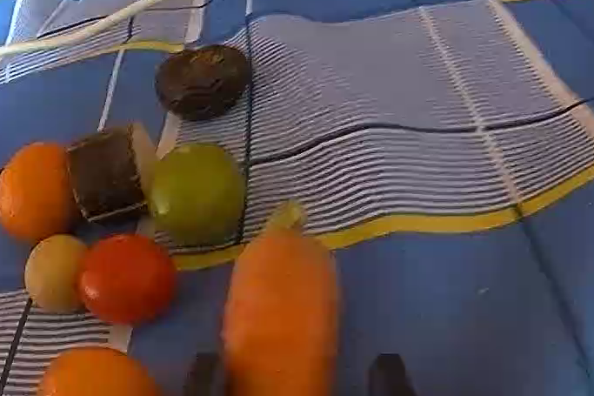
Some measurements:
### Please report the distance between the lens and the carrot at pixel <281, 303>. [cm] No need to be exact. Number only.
12

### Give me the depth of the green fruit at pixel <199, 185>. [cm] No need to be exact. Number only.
17

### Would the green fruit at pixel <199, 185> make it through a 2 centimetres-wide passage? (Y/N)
N

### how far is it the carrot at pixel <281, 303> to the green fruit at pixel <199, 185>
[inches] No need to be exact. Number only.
2

